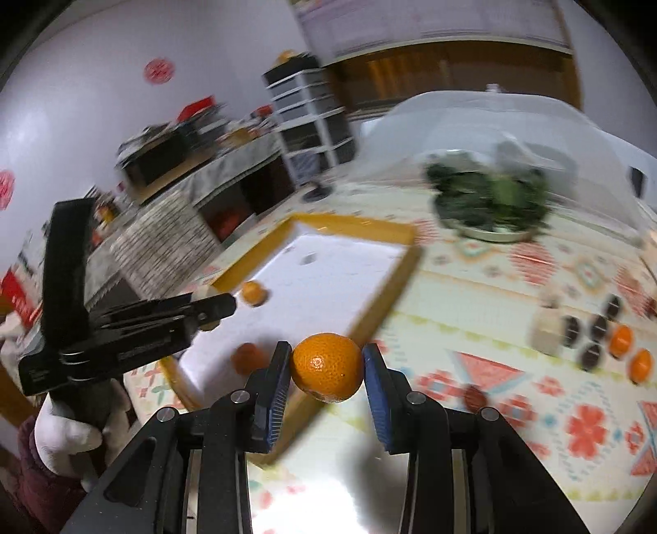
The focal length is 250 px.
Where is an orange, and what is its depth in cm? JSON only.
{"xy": [327, 367], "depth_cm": 10.5}
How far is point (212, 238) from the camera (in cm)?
101.2
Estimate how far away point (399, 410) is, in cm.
7.3
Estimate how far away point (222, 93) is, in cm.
149.3
